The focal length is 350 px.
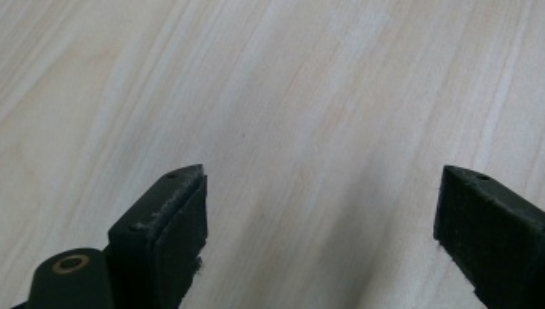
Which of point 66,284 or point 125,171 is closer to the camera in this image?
point 66,284

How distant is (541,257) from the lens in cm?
6.3

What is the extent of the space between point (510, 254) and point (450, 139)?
7.7 cm

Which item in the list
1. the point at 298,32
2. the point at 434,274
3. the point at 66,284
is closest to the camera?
the point at 66,284

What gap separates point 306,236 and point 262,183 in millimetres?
27

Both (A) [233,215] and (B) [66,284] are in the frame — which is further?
(A) [233,215]

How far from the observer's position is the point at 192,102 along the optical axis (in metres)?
0.147

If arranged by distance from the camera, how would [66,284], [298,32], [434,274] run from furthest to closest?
[298,32] > [434,274] > [66,284]

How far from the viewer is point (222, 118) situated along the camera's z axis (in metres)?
0.144

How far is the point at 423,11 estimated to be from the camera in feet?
0.491

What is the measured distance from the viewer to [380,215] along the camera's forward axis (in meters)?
0.133

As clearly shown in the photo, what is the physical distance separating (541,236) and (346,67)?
0.101 meters

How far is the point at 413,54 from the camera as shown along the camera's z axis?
0.478ft

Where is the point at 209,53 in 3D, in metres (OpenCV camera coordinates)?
(-0.027, -0.043, 0.151)

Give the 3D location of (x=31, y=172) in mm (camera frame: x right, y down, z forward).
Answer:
(-97, 7, 144)

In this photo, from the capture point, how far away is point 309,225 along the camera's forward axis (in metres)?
0.134

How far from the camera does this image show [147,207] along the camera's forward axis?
0.076 m

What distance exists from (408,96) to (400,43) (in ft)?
0.078

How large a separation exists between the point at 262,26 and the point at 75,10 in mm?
82

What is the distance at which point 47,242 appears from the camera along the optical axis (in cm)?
13.8

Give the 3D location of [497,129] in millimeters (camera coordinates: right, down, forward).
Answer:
(93, -10, 137)

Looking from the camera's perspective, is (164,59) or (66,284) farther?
(164,59)

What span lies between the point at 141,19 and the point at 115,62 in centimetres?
2.2
